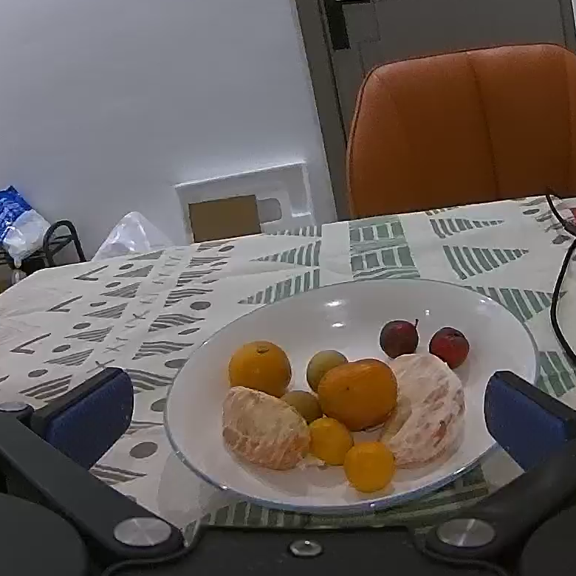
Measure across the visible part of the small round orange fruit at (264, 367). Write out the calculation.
Real span ≈ 3.9 cm
Edge pixels: (230, 358), (291, 374)
Apparent span = √((291 − 230)² + (374 − 358)²) = 63 px
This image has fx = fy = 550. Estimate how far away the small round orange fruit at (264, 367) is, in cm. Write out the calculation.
Depth = focal length × real span / apparent span = 550 × 3.9 / 63 = 34.0 cm
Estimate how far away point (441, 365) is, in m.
0.308
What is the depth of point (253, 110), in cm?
183.3
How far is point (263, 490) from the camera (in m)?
0.239
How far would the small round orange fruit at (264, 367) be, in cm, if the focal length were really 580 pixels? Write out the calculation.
Depth = focal length × real span / apparent span = 580 × 3.9 / 63 = 35.9 cm
